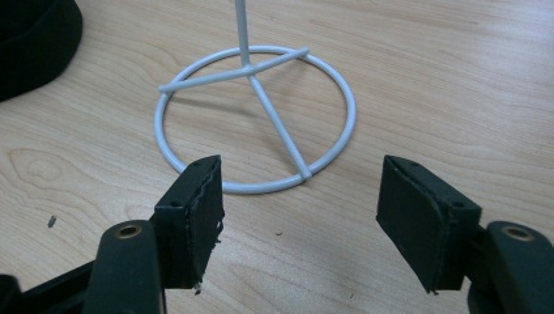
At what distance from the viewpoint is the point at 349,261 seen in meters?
0.136

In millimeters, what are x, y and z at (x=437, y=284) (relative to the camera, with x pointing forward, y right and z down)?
(72, 41, 33)

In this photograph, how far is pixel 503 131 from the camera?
0.180 metres

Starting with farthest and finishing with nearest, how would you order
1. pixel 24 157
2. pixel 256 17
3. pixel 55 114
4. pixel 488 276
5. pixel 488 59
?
pixel 256 17, pixel 488 59, pixel 55 114, pixel 24 157, pixel 488 276

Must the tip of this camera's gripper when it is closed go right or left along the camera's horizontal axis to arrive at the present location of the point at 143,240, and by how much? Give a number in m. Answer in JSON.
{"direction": "left", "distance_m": 0.038}

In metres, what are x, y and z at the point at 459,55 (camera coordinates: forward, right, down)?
(0.227, 0.147, -0.081)

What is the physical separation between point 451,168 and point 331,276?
3.81 inches

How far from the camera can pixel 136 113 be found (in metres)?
0.198

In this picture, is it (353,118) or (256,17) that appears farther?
(256,17)

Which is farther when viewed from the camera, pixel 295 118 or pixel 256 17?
pixel 256 17

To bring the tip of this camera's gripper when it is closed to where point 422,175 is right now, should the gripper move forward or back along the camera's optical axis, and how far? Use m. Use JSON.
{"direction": "back", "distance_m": 0.029}

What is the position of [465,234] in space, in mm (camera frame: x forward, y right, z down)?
(68, 45, 19)

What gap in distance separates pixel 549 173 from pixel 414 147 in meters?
0.074

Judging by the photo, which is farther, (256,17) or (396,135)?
(256,17)

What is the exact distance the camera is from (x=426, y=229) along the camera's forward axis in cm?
7.5

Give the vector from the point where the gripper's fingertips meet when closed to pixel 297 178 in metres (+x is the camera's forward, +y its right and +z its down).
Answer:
(0.046, 0.003, 0.006)

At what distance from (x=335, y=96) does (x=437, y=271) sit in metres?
0.149

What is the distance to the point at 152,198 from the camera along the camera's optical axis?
159mm

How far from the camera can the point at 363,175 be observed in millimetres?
163

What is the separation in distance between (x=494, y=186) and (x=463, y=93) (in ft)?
0.251

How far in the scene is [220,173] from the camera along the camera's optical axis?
0.096 m

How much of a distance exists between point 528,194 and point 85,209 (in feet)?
0.797

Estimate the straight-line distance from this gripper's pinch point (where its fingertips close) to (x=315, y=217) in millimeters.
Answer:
46

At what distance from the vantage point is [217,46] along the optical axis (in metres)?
0.243

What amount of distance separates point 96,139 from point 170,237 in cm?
15.2

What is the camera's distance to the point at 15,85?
0.209 metres

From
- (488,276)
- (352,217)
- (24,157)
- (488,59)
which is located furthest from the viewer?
(488,59)
